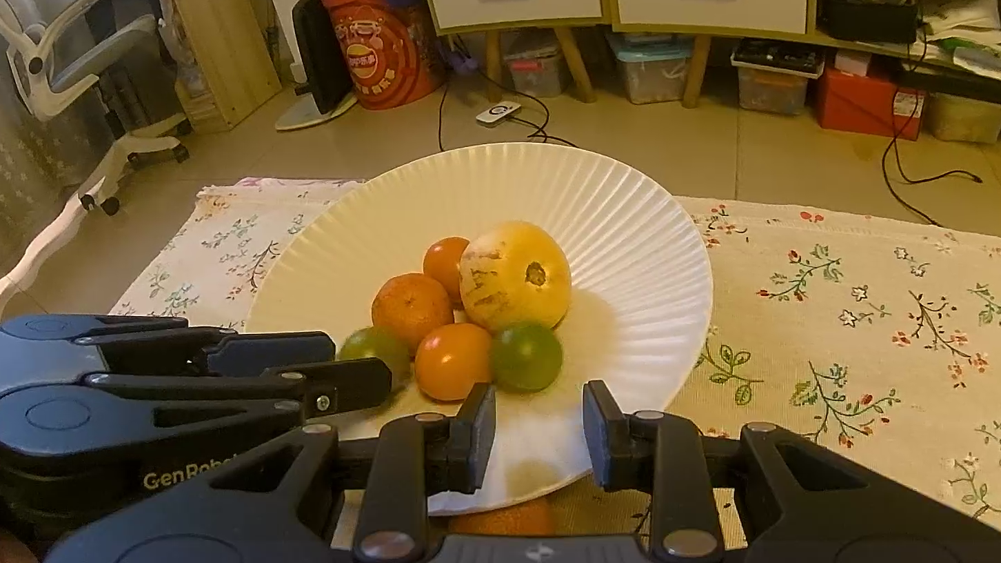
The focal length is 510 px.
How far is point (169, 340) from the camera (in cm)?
15.4
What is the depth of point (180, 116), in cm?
151.5
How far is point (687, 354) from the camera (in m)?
0.172
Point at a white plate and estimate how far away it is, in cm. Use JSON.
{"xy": [635, 325], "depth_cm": 20.4}
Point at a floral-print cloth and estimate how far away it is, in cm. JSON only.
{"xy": [934, 356], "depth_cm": 18.3}
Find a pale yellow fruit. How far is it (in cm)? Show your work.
Pixel: (516, 275)
Edges: (460, 280), (569, 271)
Span in the image = √((569 - 460)² + (280 - 271)²) = 109 px
True span ≈ 4.7 cm
Distance = focal length × true span / span in the image = 510 × 4.7 / 109 = 22.0 cm
